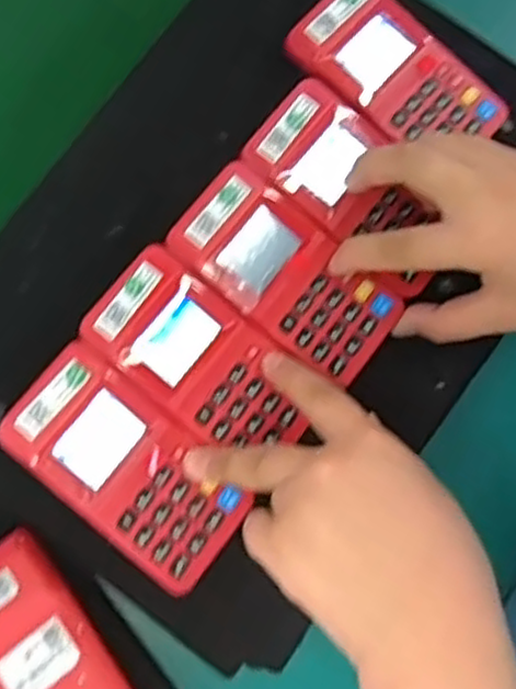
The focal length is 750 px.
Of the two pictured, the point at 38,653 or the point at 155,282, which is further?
the point at 38,653

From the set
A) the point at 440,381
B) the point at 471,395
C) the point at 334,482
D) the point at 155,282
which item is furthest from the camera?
the point at 471,395

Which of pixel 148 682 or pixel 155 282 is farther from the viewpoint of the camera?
pixel 148 682

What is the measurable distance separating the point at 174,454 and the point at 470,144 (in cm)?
21.3

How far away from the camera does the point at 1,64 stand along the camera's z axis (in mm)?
763

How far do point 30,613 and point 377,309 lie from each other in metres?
0.251

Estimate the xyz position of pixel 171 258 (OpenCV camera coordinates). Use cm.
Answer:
(-4.5, -4.5, 38.5)

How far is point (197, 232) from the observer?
386mm

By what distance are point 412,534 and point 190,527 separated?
0.127 meters

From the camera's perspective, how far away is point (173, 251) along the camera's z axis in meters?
0.385

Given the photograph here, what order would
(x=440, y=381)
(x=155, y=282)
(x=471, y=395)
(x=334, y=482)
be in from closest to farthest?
(x=334, y=482)
(x=155, y=282)
(x=440, y=381)
(x=471, y=395)

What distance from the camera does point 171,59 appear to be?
43.5 centimetres

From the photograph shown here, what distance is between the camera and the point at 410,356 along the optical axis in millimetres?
426

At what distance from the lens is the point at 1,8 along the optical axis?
732mm

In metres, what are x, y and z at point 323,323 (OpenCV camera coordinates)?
(0.034, -0.013, 0.401)

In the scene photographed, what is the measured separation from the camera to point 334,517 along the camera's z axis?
310 millimetres

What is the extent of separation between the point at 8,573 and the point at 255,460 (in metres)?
0.170

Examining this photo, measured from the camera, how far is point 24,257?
39.9 centimetres

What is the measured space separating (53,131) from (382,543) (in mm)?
638

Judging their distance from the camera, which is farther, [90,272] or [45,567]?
[45,567]

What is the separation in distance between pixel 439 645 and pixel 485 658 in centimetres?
1.5

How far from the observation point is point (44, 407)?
37.7 centimetres

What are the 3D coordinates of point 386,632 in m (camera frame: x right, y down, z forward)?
(0.045, 0.100, 0.297)
